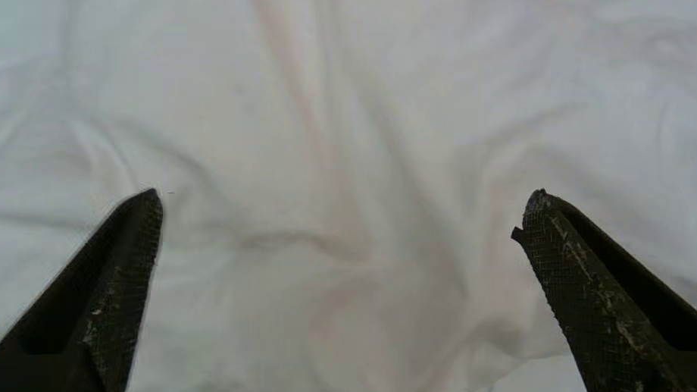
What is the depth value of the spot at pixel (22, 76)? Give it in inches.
9.6 inches
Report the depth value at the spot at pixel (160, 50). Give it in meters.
0.242 meters
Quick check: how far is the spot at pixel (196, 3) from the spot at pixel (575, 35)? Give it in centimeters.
20.7 centimeters
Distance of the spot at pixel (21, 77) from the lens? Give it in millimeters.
244 millimeters
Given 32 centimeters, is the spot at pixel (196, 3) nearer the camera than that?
Yes
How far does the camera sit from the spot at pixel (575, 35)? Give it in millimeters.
288 millimeters
